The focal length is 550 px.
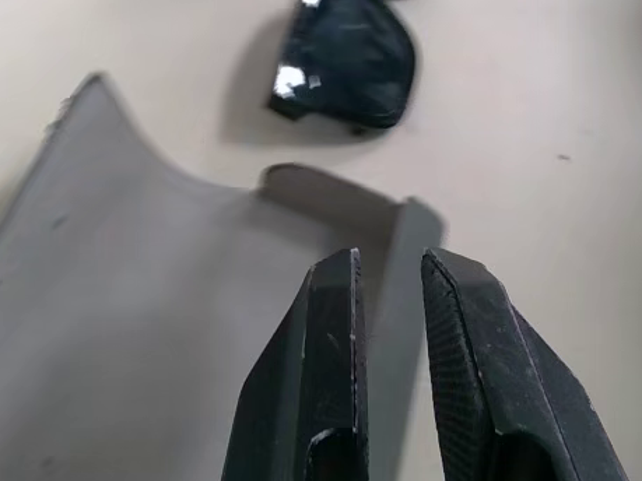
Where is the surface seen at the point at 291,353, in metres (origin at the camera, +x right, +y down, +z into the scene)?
(-0.004, 0.014, 0.071)

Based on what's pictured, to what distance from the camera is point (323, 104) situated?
17.5cm

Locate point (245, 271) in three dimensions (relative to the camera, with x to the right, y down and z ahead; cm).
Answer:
(-2.1, 0.9, 15.9)

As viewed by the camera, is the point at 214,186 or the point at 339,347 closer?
the point at 339,347

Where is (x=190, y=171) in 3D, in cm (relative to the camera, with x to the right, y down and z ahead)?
(-4.1, -2.2, 17.4)

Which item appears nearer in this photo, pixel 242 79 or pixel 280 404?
pixel 280 404

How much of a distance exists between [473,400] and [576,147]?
0.171 meters

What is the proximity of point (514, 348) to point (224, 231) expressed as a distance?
0.109m

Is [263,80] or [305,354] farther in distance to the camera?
[263,80]

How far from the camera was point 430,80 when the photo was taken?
0.672 feet

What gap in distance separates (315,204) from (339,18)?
0.214 ft

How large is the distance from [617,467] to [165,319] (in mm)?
115

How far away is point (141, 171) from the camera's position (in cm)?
16.6

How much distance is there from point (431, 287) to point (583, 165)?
0.145 meters

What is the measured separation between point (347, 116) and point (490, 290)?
11.4 cm

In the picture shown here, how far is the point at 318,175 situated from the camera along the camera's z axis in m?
0.164

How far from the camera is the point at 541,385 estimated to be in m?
0.065

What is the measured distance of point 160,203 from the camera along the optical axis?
0.532 ft

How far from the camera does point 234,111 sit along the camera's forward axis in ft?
0.609

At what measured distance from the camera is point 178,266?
0.155 m

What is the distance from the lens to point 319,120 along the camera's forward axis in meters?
0.190
